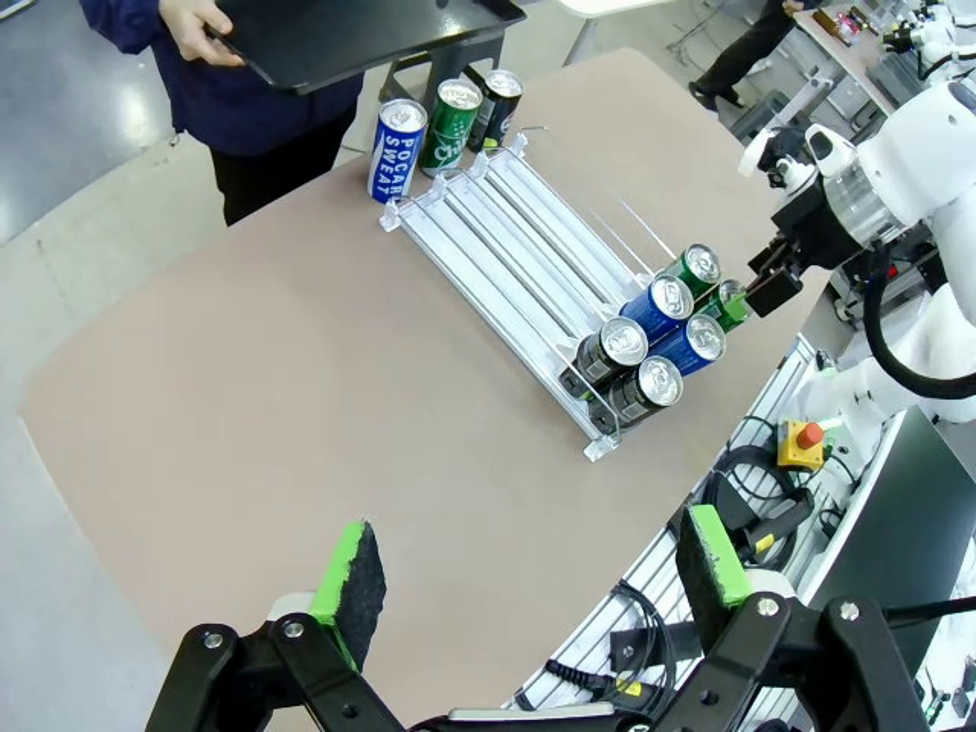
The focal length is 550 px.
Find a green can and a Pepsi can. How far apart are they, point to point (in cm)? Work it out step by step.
Green can: at (696, 267), depth: about 57.3 cm
Pepsi can: at (398, 144), depth: about 56.3 cm
Gap across the image: about 35.3 cm
Depth gap = 57.3 - 56.3 = 1.0 cm
Total distance = sqrt(gap across the image^2 + depth gap^2) = sqrt(35.3^2 + 1.0^2) = 35.3 cm
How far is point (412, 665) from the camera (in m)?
0.49
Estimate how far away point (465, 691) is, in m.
0.49
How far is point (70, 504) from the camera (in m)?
0.44
